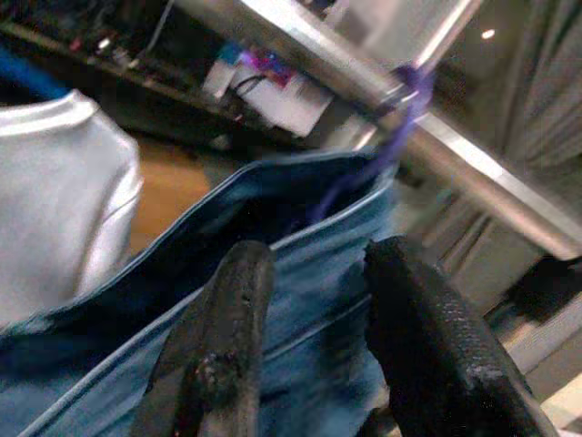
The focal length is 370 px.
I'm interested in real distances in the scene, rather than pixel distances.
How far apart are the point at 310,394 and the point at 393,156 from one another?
83mm

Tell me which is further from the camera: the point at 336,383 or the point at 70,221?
the point at 70,221

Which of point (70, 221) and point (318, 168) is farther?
point (70, 221)

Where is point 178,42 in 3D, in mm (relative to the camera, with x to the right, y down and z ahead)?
(-261, -413, 855)

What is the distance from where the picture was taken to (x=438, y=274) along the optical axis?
0.251 feet

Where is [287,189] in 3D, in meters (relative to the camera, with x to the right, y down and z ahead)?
(-0.001, -0.012, 0.159)

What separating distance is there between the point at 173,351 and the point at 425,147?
0.129 m

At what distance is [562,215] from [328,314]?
0.143 meters

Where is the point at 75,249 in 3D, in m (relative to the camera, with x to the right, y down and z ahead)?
(-0.182, 0.027, 0.309)

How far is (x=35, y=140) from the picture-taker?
24.4 centimetres

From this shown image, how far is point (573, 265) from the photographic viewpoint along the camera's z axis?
204 millimetres

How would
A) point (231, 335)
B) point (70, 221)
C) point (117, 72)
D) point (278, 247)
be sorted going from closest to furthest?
1. point (231, 335)
2. point (278, 247)
3. point (70, 221)
4. point (117, 72)

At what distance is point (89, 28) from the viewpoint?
838 millimetres

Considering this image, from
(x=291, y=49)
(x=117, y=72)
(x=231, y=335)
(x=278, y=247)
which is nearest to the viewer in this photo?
(x=231, y=335)

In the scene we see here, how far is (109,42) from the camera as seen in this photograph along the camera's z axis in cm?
83.6

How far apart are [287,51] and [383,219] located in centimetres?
7.2

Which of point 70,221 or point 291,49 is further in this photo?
point 70,221

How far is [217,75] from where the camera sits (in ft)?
3.517

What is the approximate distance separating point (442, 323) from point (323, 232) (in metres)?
0.044

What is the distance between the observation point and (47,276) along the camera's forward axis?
297mm

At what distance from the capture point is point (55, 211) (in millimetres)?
282

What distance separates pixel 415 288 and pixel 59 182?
28.9cm

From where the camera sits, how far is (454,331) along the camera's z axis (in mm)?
63
